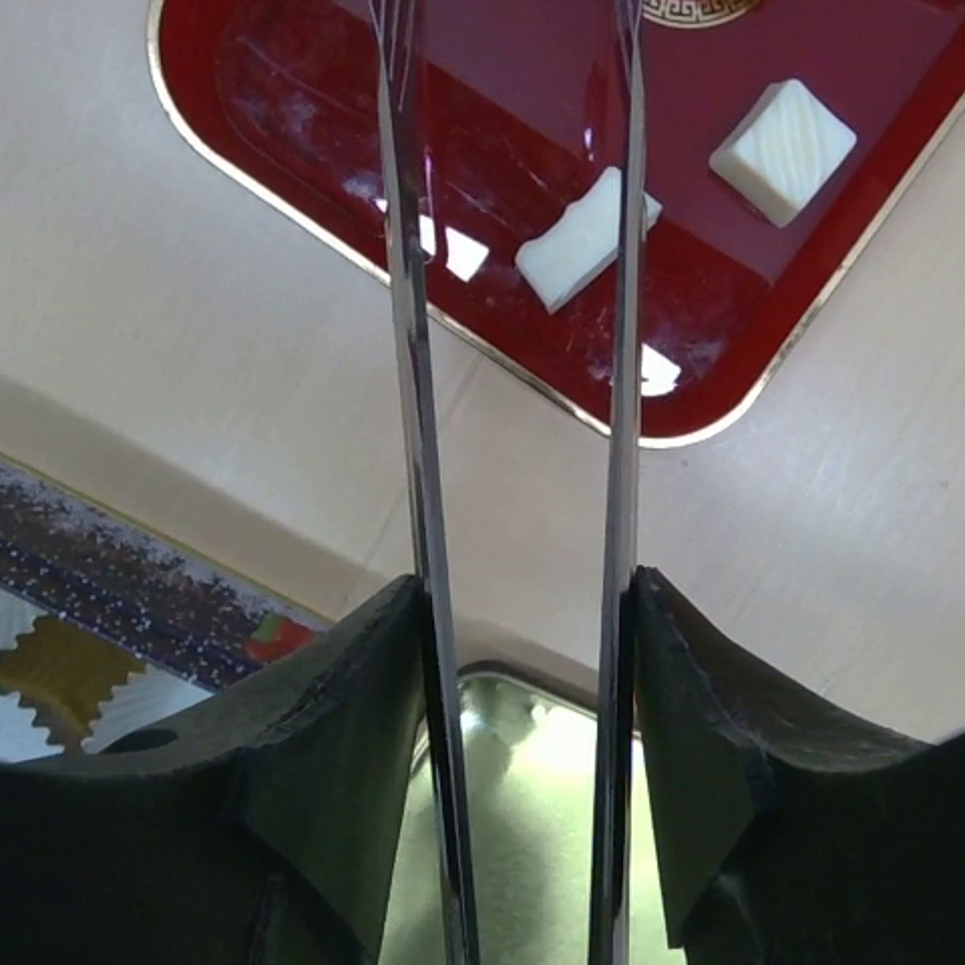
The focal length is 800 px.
Seen in this image, does the gripper lie left or right of the red tray at pixel (264,79)?
Right.
If we want the gripper farther from the tweezers at pixel (399,31), do we nudge it right or left?
Right.
do the fingertips overshoot the tweezers at pixel (399,31) when the gripper goes 8 cm forward?
Nope.
